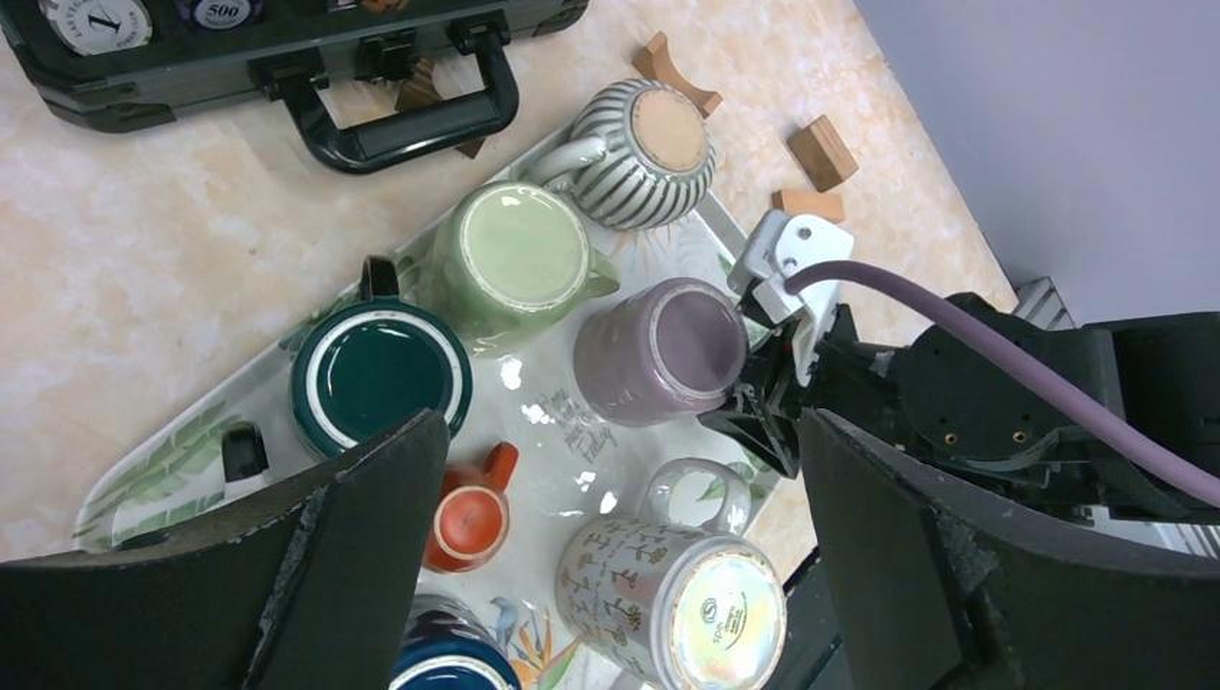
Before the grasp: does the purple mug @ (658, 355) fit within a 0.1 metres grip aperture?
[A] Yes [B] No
A
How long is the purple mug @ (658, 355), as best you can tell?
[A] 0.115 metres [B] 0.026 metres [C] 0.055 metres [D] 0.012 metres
A
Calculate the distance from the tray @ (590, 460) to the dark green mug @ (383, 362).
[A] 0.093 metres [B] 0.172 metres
B
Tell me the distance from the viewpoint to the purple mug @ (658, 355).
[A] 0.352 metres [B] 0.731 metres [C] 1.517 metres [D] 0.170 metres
A
